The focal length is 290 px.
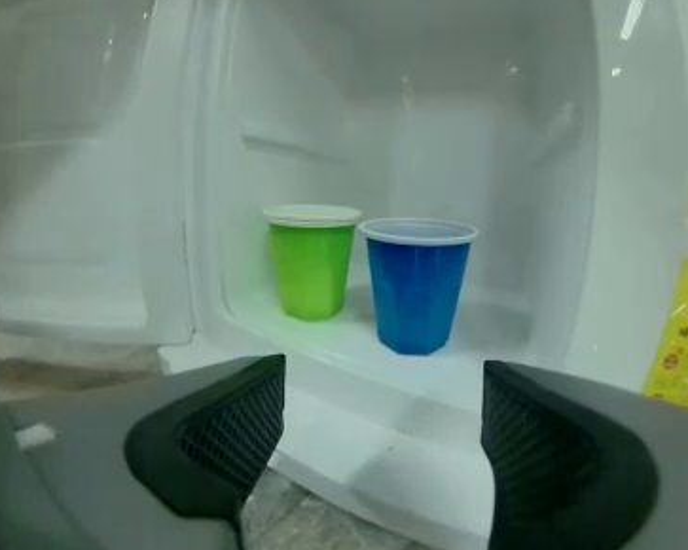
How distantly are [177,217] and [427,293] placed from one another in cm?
18.3

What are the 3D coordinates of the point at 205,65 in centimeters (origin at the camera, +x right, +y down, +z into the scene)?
(-11.1, -15.2, 17.3)

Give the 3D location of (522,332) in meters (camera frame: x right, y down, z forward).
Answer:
(0.129, 0.047, 0.189)

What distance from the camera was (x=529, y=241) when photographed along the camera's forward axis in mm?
219

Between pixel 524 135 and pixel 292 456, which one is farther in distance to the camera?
pixel 524 135

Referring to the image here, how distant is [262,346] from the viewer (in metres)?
0.204

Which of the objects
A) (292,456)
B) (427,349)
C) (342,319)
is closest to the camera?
(292,456)

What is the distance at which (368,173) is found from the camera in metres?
0.305

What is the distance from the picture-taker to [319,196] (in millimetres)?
289

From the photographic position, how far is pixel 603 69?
61mm

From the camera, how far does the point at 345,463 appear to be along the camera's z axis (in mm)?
138

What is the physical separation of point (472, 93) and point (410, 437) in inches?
10.88

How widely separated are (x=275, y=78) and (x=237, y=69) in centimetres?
3.9

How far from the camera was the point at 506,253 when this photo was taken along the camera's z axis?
23.7 centimetres

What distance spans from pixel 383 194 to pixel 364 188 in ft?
0.082

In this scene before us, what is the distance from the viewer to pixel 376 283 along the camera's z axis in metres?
0.175

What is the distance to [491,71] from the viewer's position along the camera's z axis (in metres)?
0.194

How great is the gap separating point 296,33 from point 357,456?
0.330 metres

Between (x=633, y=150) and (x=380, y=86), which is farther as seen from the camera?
(x=380, y=86)

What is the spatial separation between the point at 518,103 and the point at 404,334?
0.704ft

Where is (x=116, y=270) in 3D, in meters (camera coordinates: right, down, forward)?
(-0.195, 0.003, 0.219)

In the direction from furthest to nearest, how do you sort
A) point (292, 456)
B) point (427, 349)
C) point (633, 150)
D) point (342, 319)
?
point (342, 319)
point (427, 349)
point (292, 456)
point (633, 150)

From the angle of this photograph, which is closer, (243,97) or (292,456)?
(292,456)
